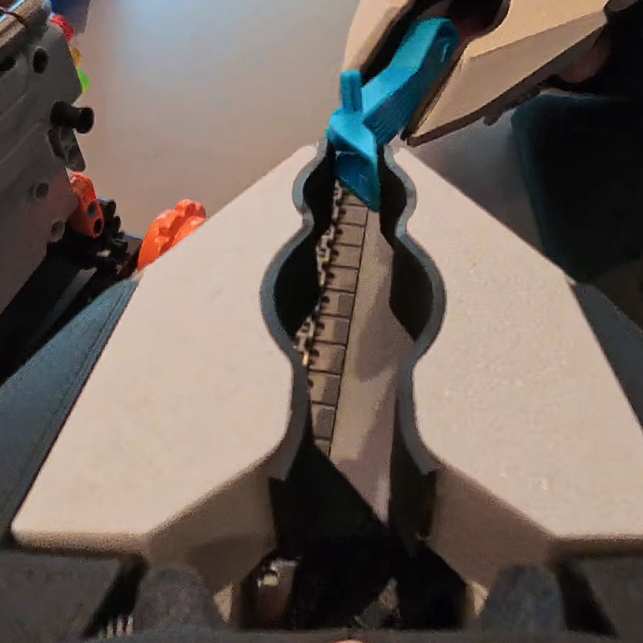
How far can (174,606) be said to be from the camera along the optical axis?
62 mm

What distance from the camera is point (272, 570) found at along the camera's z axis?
17.8cm

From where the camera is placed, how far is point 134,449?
0.247ft

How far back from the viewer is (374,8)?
6.53 inches

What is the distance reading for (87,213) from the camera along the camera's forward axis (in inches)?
8.70

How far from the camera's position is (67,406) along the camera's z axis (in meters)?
0.080

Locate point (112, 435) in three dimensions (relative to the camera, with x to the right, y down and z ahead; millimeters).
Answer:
(-22, 12, 77)

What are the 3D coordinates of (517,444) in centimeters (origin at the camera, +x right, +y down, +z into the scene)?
(2.1, 1.3, 7.4)

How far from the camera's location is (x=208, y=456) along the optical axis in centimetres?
7.4

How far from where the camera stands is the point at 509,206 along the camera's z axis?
291 mm

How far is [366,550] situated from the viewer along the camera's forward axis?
7.49 inches
